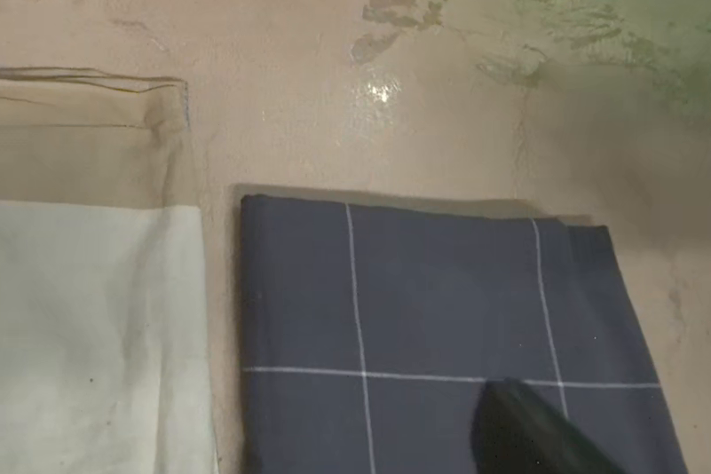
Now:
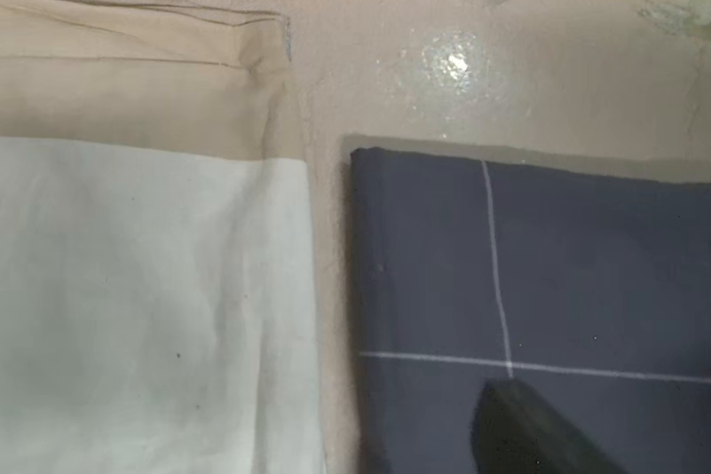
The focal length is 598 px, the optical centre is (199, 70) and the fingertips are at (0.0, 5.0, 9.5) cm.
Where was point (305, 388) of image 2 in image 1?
[198, 399]
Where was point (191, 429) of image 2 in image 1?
[102, 442]
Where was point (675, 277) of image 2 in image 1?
[500, 295]
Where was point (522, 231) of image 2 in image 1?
[379, 263]
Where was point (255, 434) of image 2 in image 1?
[156, 442]
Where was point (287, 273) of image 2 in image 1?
[183, 304]
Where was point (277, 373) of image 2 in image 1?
[174, 388]
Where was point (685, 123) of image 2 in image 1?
[512, 157]
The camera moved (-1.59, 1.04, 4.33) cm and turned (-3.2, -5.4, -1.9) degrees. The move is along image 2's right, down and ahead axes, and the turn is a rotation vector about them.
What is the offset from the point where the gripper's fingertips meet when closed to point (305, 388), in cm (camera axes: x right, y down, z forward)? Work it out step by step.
In image 1: (198, 399)
Lens distortion: small
Without the rotation = (198, 399) rotated by (3.2, 5.4, 1.9) degrees = (244, 358)
Disparity in x = 244 − 305 = -61 px
Pixels from centre = 244 − 199 = 45 px
Depth = (focal length × move right − pixels from centre × move ahead) / disparity = (598 × (-1.59) − 45 × 4.33) / (-61) = (-950.82 − 194.85) / (-61) = -1145.67 / (-61) = 18.8 cm
Right of the camera ≈ 3.4 cm
Down from the camera ≈ 9.4 cm
Offset = (right, down, depth) − fingertips = (3.4, 9.4, 18.8) − (0.0, 5.0, 9.5) = (3.4, 4.4, 9.3) cm
Between the fingers? no
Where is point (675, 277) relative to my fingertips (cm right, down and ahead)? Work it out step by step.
In image 1: (500, 295)
Lens distortion: small
Without the rotation = (500, 295) rotated by (3.2, 5.4, 1.9) degrees = (560, 279)
Disparity in x = 560 − 675 = -115 px
Pixels from centre = 560 − 199 = 361 px
Depth = (focal length × move right − pixels from centre × move ahead) / disparity = (598 × (-1.59) − 361 × 4.33) / (-115) = (-950.82 − 1563.13) / (-115) = -2513.95 / (-115) = 21.9 cm
Right of the camera ≈ 17.6 cm
Down from the camera ≈ 7.1 cm
Offset = (right, down, depth) − fingertips = (17.6, 7.1, 21.9) − (0.0, 5.0, 9.5) = (17.6, 2.1, 12.4) cm
Between the fingers? no
